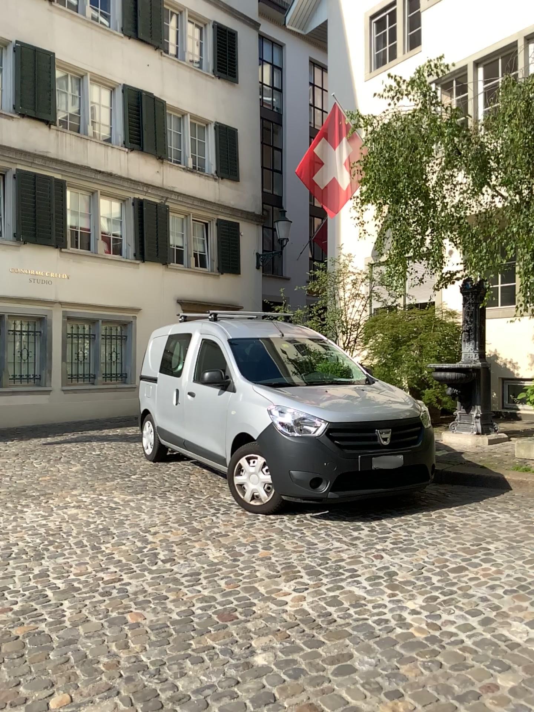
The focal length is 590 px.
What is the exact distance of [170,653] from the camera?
2.69 metres

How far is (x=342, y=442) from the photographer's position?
489cm

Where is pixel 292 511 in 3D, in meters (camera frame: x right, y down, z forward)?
(0.20, 1.31, 4.91)

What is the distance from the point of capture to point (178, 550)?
158 inches

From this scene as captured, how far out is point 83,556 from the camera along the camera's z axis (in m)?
3.86

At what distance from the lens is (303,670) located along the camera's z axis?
251cm

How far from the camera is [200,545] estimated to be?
4.11 metres

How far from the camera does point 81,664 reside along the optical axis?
261 centimetres

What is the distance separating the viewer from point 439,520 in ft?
14.8

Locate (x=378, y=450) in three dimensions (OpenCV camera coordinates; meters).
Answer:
(0.93, 0.81, 4.98)

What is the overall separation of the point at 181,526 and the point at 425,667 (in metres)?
2.45

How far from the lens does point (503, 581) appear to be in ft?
11.0

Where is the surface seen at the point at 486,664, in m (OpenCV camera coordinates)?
(0.92, 1.31, 2.50)

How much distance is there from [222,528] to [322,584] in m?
1.27

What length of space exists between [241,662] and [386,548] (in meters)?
1.63
